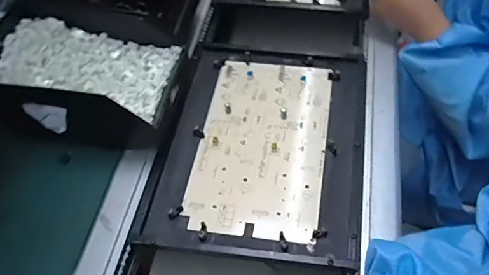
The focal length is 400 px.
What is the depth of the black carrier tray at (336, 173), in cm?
55.6
